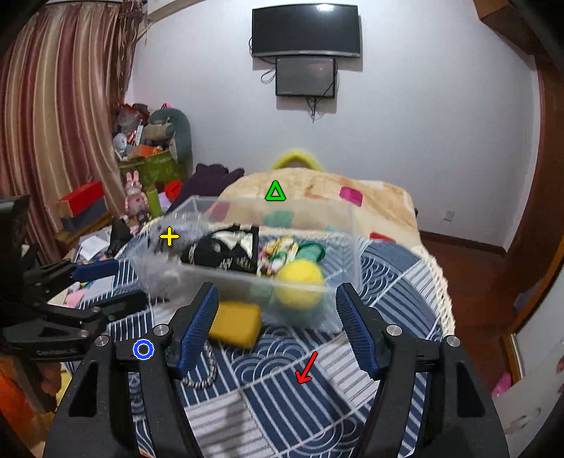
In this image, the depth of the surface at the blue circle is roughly 0.061 metres.
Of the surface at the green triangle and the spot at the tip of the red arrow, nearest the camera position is the spot at the tip of the red arrow.
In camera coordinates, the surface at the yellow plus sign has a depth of 0.241 metres.
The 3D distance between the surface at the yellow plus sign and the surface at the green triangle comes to 0.549 metres.
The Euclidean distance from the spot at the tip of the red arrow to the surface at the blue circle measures 0.153 metres.
